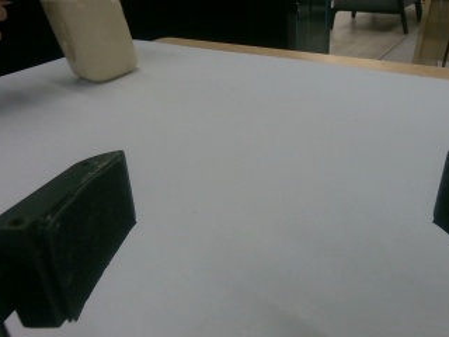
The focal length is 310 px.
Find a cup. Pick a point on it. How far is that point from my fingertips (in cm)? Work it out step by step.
Where the fingertips would meet: pixel (286, 186), depth: about 11.2 cm
Cup: pixel (91, 38), depth: about 40.4 cm
Forward = object depth - fingertip depth = 40.4 - 11.2 = 29.2 cm
Right of the fingertips: about -23.6 cm
Down from the fingertips: about -18.0 cm
Straight-line distance = sqrt(forward^2 + right^2 + down^2) = sqrt(29.2^2 + (-23.6)^2 + (-18.0)^2) = 41.6 cm
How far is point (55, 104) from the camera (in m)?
0.393
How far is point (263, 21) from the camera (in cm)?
152.0
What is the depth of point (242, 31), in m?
1.508
